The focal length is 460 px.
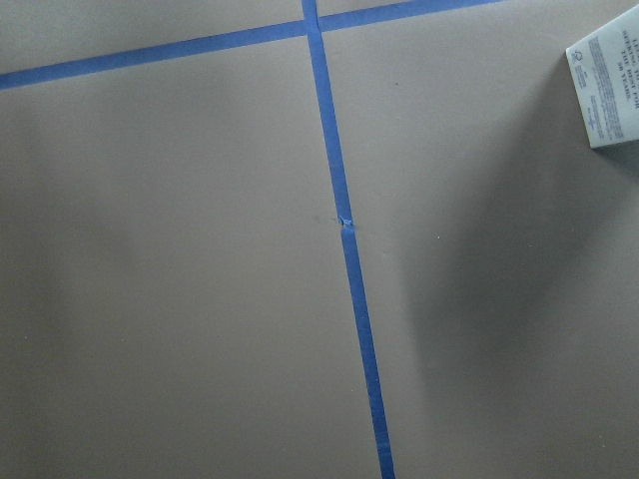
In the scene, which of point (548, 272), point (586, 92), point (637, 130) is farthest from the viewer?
point (548, 272)

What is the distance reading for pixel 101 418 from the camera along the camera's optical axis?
33.7 cm

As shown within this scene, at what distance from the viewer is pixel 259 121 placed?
0.32 meters

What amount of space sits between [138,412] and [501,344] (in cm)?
26.8

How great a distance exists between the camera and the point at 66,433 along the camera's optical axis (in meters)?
0.34

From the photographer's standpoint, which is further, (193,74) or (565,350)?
(565,350)

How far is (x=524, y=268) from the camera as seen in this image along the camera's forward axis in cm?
33.0

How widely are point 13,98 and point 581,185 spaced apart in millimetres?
396

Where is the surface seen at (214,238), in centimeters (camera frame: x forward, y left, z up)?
(32.5, 7.4, 0.2)

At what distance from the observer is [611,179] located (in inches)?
12.76

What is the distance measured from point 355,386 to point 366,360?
0.02 metres

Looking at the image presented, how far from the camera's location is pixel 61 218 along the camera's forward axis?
32.2cm

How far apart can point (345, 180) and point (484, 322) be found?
143 mm

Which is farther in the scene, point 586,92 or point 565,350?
point 565,350

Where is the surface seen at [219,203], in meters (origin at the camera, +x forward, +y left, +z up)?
(0.322, 0.070, 0.027)

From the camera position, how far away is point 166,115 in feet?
1.04

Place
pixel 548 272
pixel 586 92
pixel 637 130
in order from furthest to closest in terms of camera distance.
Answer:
pixel 548 272 → pixel 586 92 → pixel 637 130

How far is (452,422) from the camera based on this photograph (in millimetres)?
342

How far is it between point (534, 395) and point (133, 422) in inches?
11.59

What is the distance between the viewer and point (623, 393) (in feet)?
1.12

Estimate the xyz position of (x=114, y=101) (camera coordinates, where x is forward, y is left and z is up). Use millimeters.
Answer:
(314, 139, 95)

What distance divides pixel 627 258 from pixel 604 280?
22 millimetres
